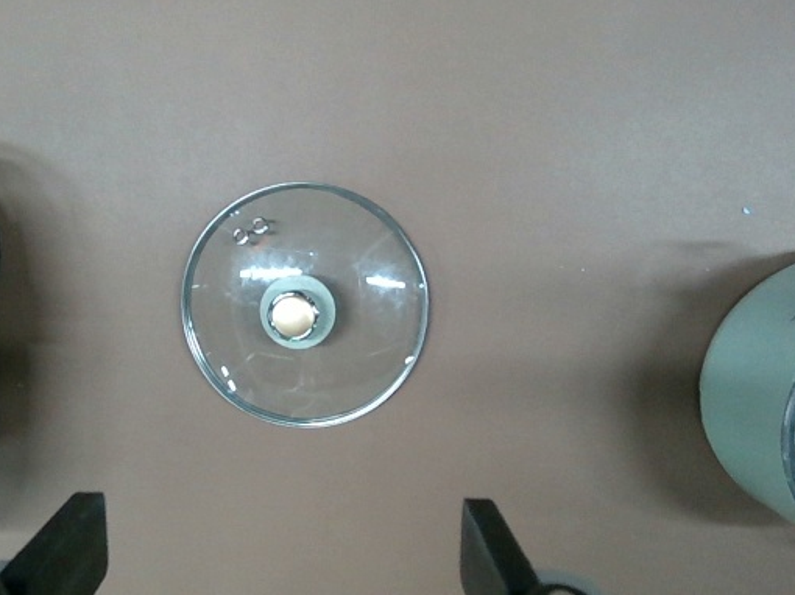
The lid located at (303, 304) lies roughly 15 in from the fingertips.
